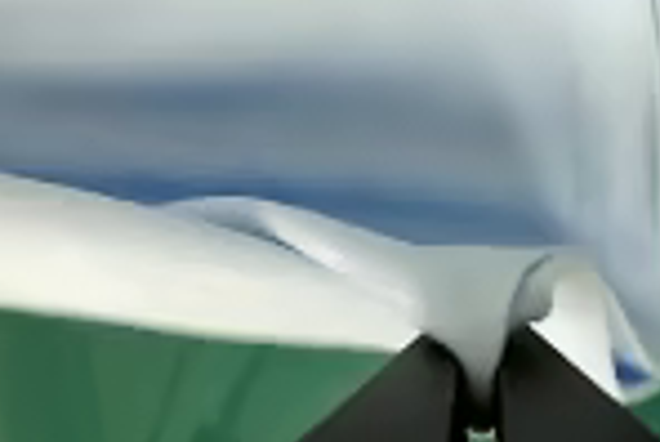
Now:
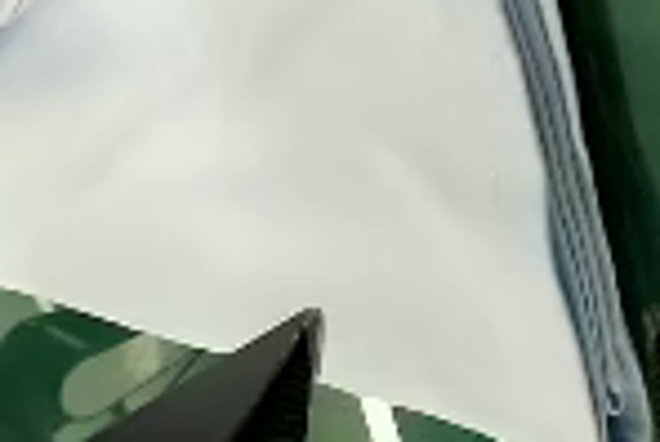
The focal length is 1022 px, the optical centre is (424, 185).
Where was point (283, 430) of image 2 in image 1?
on the gripper
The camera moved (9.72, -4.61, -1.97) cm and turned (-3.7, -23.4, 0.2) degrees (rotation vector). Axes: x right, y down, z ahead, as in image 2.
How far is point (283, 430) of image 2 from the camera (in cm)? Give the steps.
In image 1: it moves with the camera, so can't triangulate
Depth by eye ≈ 14.7 cm
